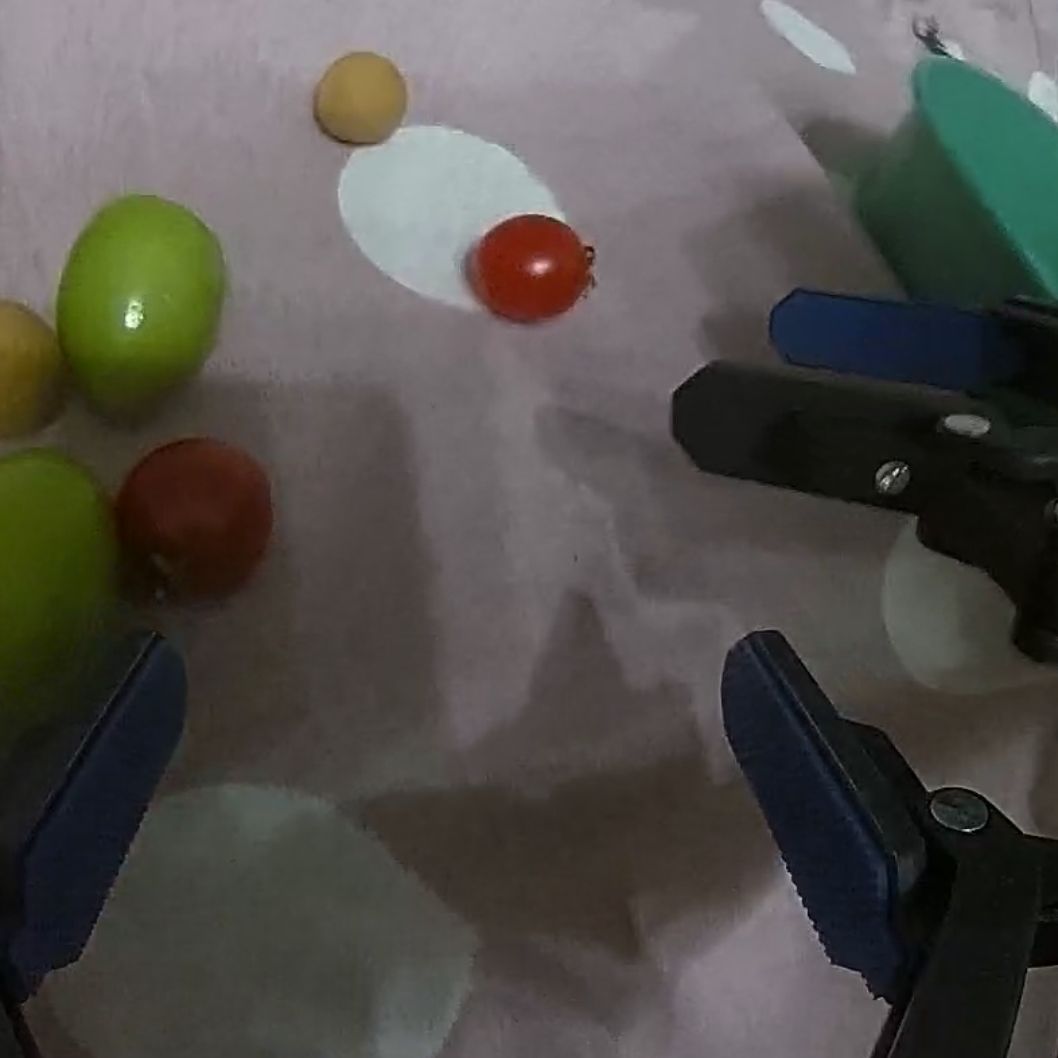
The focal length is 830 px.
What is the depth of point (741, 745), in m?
0.101
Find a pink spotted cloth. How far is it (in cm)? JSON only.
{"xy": [474, 946], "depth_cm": 10.2}
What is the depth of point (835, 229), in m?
0.244
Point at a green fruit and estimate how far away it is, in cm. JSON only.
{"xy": [144, 267], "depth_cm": 14.8}
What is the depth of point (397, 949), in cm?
10.2
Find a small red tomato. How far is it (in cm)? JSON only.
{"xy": [533, 260], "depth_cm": 19.9}
